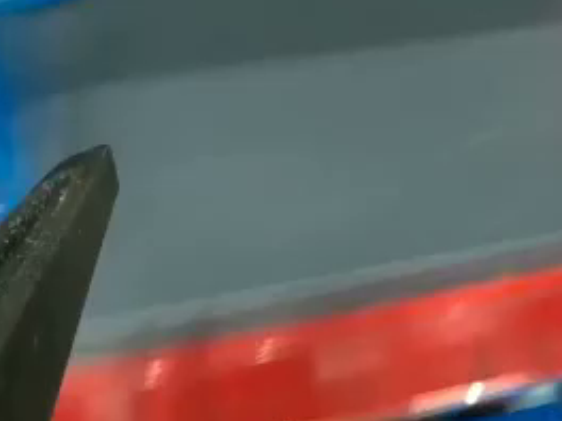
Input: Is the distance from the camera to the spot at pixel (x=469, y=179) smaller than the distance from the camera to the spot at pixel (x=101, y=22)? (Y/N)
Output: Y
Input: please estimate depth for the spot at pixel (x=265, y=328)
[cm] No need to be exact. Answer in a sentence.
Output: I'd say 22 centimetres.
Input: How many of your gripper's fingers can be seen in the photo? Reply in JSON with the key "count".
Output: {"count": 1}
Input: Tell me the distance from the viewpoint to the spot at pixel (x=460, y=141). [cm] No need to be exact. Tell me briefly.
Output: Roughly 26 centimetres from the viewpoint.
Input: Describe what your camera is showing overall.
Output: A dark, pointed gripper finger reaches in from the left side of the view. Behind it is a blurry, smooth grey surface with a bright, shiny red band running along below it. Some blue shows at the left edge and in the bottom right corner.
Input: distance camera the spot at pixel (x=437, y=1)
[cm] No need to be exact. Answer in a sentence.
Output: The spot at pixel (x=437, y=1) sits about 32 centimetres away.
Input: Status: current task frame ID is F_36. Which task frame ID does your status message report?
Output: The current task frame ID is F_36.
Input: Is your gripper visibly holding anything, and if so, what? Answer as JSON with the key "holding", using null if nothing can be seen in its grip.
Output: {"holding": null}
